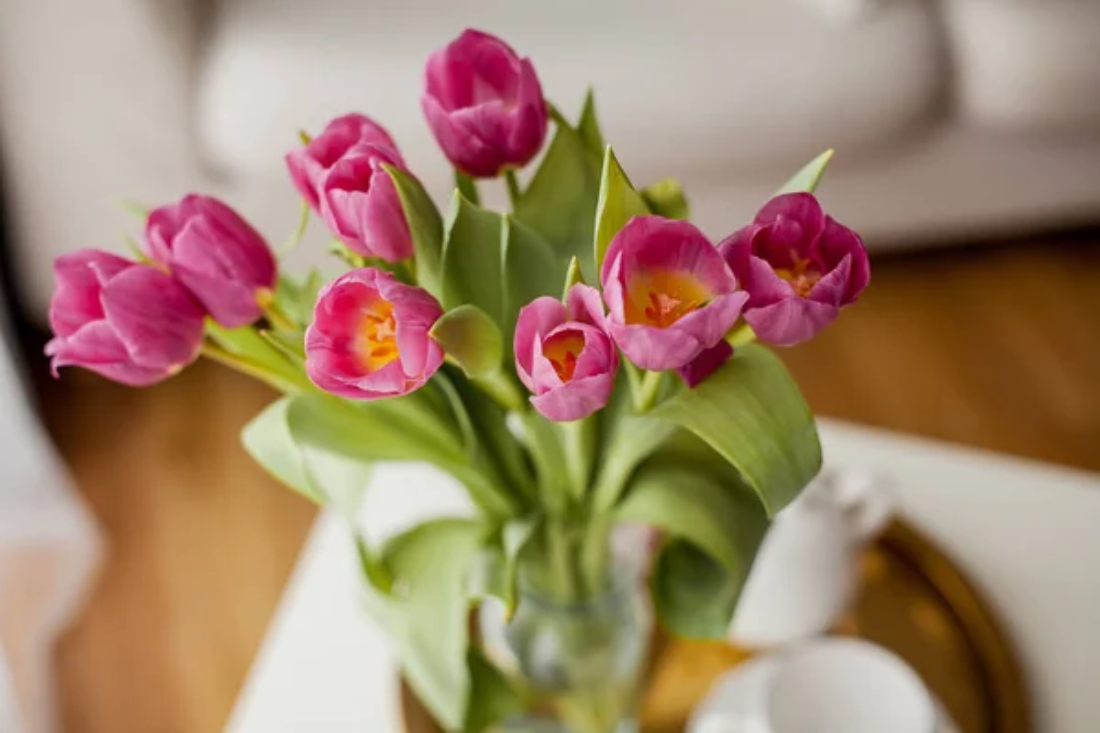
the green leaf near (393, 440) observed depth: 76 cm
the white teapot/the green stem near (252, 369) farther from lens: the white teapot
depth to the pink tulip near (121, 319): 67 cm
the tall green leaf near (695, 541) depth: 78 cm
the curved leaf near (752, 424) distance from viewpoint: 69 cm
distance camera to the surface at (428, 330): 64 cm
